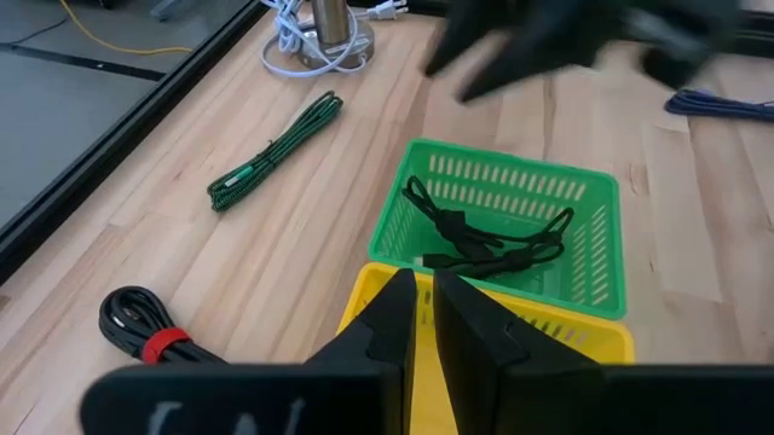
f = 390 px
1. If grasping right here misses the red strap located at [167, 336], was the gripper too far to the right or left in the camera view?
Right
2. If I crop the image to keep only what lies left of the gripper, will the red strap located at [167, 336] still be in the crop?
Yes
3. To push the yellow basket located at [598, 337] off the nearer of the photo's left and right edges, which side of it do I poke, left or right?
Left
